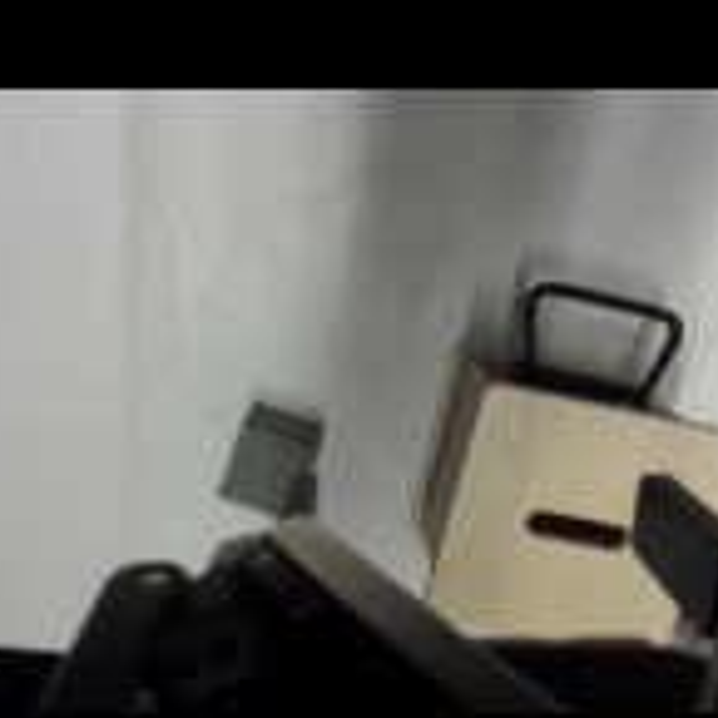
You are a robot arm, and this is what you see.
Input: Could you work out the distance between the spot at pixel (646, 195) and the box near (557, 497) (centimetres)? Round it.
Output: About 22 cm.
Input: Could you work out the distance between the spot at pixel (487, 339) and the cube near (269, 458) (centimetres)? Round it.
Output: About 18 cm.
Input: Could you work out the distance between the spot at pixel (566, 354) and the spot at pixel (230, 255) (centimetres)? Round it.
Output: About 25 cm.
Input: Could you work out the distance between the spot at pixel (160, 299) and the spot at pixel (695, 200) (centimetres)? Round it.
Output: About 38 cm.
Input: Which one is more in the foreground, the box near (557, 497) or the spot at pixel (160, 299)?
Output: That's the box near (557, 497).
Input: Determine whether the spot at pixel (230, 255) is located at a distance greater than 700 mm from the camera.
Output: no
